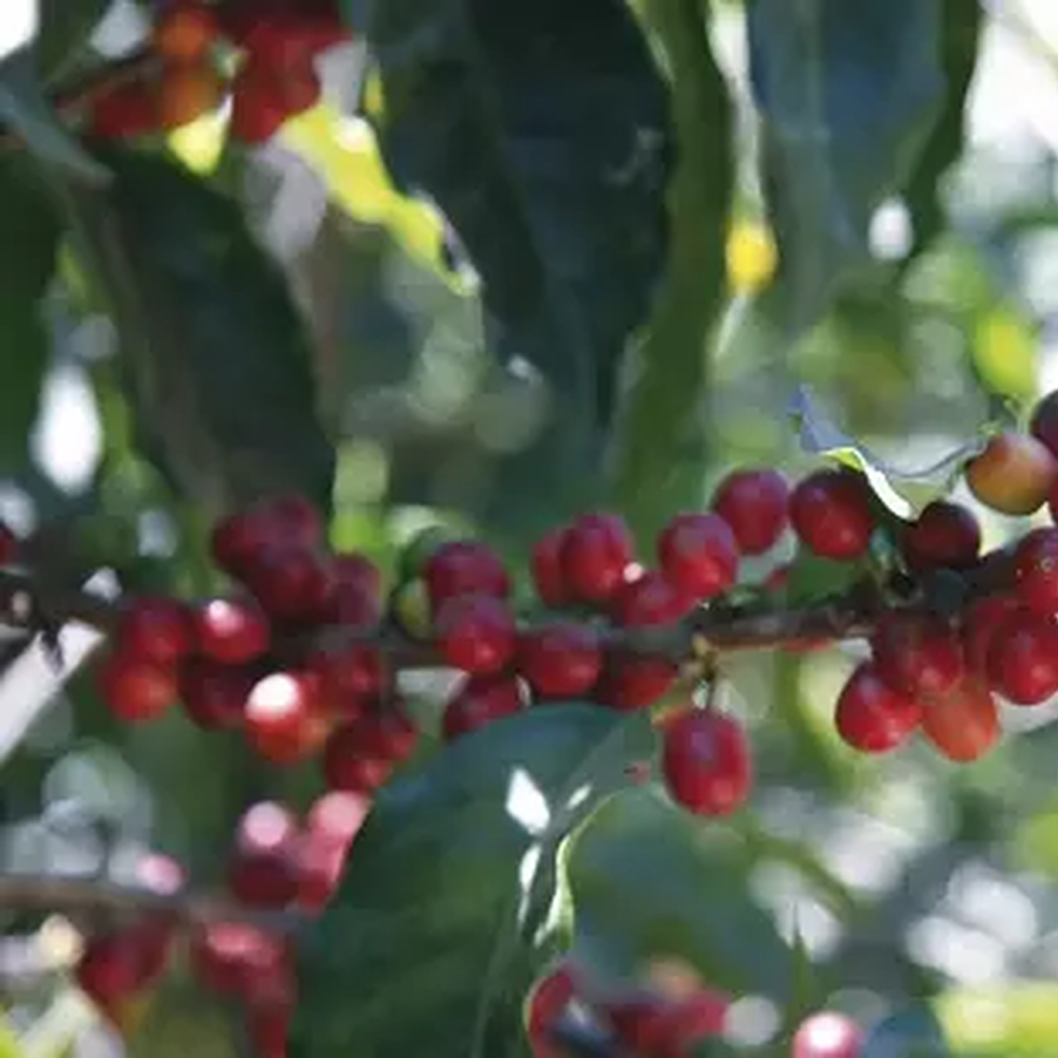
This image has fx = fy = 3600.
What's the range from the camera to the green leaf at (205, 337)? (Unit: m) 0.679
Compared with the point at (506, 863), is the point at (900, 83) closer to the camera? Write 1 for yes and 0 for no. 0
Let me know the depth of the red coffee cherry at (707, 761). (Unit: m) 0.567
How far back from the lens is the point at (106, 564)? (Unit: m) 0.614
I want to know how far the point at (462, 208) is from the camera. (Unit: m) 0.629
